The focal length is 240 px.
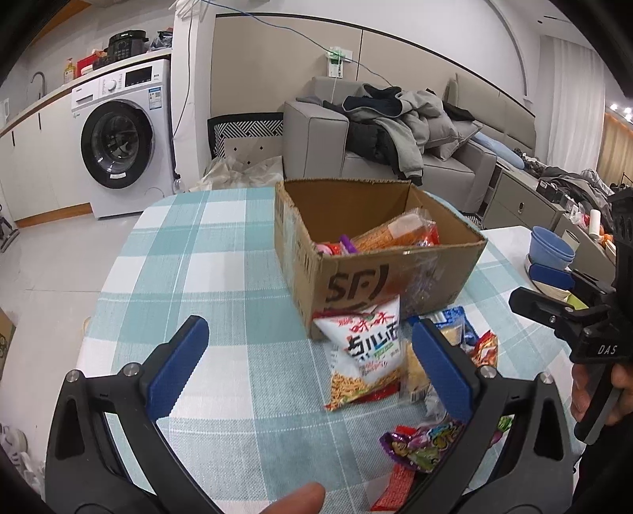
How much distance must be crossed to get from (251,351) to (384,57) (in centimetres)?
202.2

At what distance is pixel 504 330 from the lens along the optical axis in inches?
9.65

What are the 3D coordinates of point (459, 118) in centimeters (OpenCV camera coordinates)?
(102.1, -87.9, 125.1)

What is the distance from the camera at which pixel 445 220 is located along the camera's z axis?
0.274 metres

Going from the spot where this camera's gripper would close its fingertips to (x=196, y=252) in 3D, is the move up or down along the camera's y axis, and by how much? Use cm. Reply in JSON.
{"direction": "up", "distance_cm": 2.8}

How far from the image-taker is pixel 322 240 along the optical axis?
0.348 m

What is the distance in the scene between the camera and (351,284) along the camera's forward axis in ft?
0.609

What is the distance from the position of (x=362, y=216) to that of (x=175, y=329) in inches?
11.09

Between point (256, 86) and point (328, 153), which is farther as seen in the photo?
point (256, 86)

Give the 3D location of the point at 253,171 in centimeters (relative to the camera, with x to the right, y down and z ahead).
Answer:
(-39.5, -53.0, 161.5)

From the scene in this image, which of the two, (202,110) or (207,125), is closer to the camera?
(202,110)

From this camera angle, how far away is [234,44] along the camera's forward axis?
3.741 ft

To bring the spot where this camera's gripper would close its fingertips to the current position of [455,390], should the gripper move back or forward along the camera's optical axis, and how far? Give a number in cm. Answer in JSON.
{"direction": "back", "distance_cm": 6.8}

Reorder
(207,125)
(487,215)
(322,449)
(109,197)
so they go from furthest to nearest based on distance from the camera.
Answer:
(207,125)
(487,215)
(109,197)
(322,449)

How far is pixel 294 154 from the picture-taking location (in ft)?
4.050

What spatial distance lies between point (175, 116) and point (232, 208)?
3.062 ft

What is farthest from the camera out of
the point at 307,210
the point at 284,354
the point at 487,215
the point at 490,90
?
the point at 490,90

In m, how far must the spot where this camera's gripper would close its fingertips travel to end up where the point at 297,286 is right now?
0.102

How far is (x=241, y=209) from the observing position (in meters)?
0.420

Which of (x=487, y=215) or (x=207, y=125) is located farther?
(x=207, y=125)

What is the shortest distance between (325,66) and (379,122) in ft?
2.426

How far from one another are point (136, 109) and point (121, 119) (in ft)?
0.590

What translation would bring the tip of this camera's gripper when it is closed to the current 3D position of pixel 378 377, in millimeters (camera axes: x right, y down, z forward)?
(53, 65, 33)

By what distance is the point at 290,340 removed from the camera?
23.3 centimetres

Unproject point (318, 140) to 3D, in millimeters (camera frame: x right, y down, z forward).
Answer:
(37, -463, 986)

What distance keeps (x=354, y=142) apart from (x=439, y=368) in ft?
3.734

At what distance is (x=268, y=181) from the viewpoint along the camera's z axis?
1.531 meters
